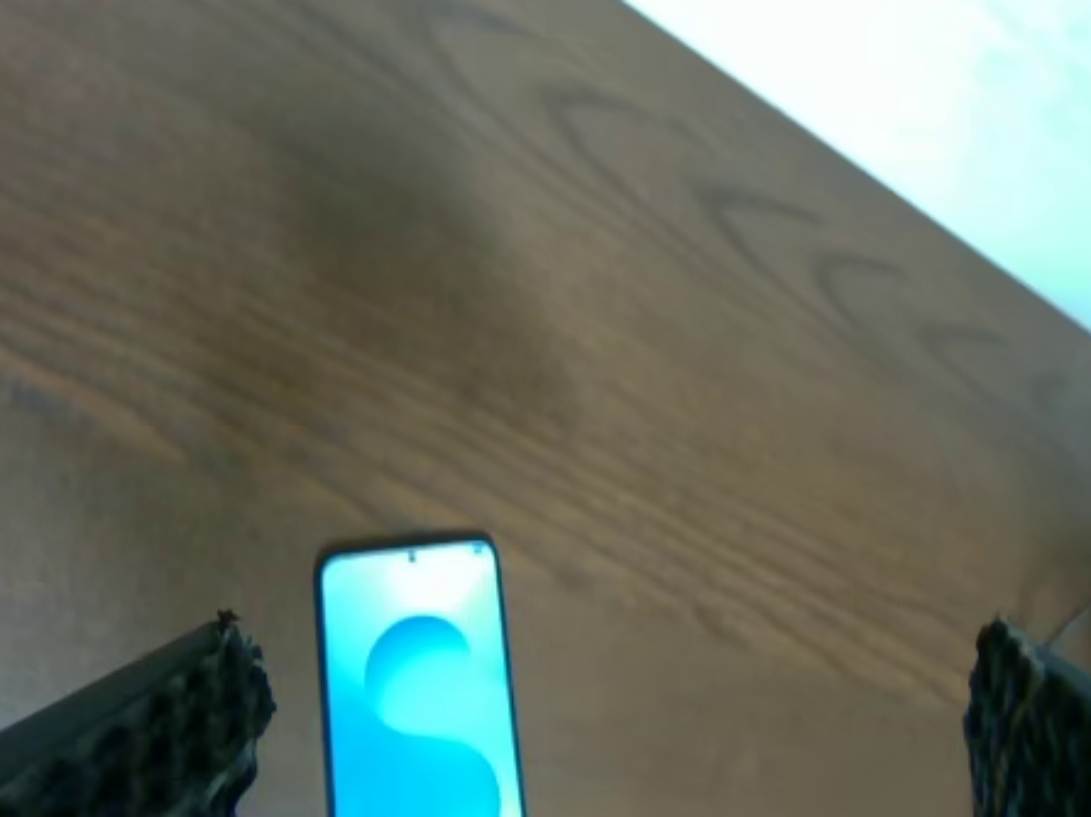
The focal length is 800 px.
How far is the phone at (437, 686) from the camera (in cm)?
31.5
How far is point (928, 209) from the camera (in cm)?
59.9
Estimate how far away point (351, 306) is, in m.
0.346
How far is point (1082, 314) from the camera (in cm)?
67.6
